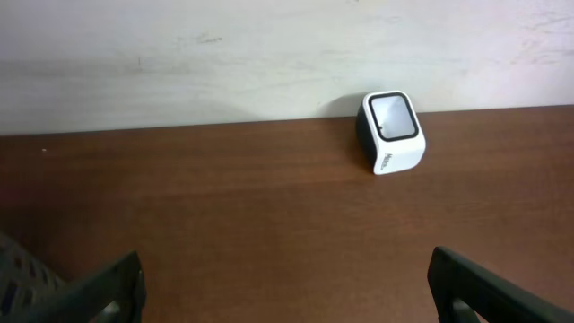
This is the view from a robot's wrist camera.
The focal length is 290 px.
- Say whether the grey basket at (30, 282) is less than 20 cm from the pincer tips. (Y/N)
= N
